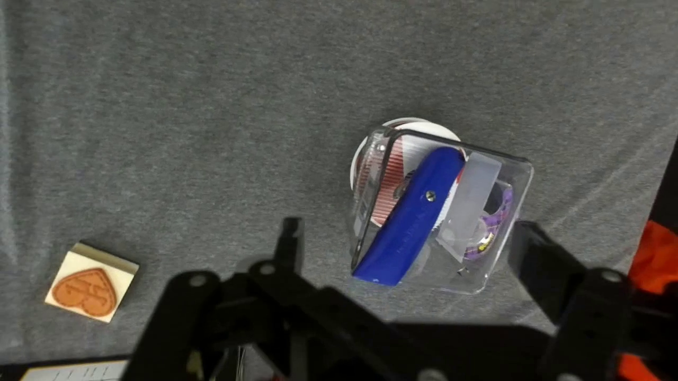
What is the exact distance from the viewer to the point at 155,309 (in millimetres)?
96

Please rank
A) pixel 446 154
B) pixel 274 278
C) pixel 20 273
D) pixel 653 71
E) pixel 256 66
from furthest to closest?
pixel 653 71 → pixel 20 273 → pixel 256 66 → pixel 446 154 → pixel 274 278

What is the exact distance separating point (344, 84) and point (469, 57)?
10.8 cm

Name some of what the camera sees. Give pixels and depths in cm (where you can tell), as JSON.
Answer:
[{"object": "heart stamp", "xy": [90, 288], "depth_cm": 30.9}, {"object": "blue utility knife", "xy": [410, 217], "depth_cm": 26.6}, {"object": "squarish see-through container", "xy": [513, 160]}]

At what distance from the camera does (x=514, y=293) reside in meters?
0.422

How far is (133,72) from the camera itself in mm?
283

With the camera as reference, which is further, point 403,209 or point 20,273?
point 20,273

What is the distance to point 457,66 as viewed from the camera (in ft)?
1.069

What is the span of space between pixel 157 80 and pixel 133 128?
4.2 centimetres

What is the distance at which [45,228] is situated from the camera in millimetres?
309

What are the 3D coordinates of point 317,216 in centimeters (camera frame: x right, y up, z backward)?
(-1.9, -2.1, -34.7)

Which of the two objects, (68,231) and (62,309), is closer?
(68,231)

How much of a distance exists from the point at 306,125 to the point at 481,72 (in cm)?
15.6

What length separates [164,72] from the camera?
0.287 m

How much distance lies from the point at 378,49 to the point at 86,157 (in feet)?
0.790

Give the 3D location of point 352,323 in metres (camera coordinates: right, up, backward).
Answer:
(0.003, -0.029, -0.086)

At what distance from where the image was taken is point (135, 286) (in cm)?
33.8

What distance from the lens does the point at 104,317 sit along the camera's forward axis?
0.323 meters
